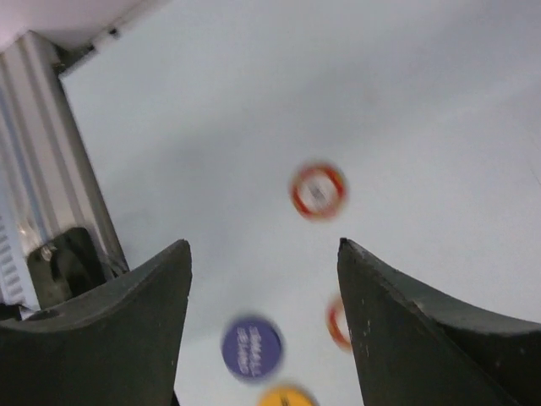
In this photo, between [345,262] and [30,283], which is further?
[30,283]

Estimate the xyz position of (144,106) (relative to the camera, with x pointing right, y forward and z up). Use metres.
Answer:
(-0.112, 0.320, 0.085)

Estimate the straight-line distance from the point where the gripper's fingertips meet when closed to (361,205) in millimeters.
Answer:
129

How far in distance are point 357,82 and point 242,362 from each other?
0.738 ft

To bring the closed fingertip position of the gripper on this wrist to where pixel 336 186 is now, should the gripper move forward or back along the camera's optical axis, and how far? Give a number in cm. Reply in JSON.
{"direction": "forward", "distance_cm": 11.5}

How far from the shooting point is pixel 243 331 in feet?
0.903

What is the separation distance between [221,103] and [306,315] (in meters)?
0.179

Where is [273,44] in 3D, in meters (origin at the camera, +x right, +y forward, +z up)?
(0.002, 0.287, 0.125)

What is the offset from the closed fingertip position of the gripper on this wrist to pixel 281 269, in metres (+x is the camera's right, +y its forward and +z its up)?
(0.011, 0.123, -0.032)

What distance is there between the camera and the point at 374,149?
258 millimetres

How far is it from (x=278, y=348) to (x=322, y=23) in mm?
246

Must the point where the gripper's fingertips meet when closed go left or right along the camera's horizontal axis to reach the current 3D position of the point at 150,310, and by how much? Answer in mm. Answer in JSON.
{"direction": "left", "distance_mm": 29}

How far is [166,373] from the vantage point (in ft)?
0.366

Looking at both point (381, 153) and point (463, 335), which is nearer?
point (463, 335)

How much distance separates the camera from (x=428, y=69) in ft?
0.825

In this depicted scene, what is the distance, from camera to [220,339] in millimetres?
282

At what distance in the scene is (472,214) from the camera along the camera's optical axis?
237 mm

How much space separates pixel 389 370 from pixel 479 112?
0.213m

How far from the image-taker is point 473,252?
235 millimetres

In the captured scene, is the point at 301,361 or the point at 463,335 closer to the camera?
the point at 463,335

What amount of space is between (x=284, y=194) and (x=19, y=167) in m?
0.272

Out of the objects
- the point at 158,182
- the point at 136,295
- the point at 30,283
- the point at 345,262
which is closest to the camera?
the point at 136,295

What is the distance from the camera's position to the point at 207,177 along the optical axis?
0.971 ft

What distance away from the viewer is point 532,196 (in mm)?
228

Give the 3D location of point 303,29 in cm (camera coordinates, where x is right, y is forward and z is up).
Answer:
(2.6, 28.0, 13.4)

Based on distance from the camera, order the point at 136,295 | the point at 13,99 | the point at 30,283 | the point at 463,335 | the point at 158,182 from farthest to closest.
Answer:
the point at 13,99, the point at 30,283, the point at 158,182, the point at 136,295, the point at 463,335

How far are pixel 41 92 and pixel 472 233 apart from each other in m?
0.397
